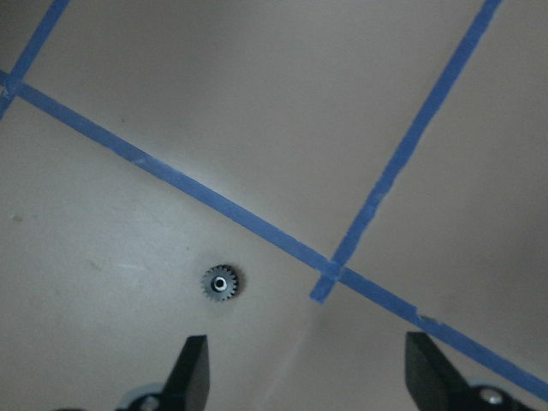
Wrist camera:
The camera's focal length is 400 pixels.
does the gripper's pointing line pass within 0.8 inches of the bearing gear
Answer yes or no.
no
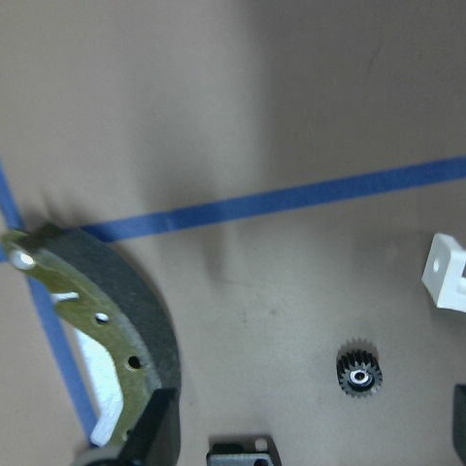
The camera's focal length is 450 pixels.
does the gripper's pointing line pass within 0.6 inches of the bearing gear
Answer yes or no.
no
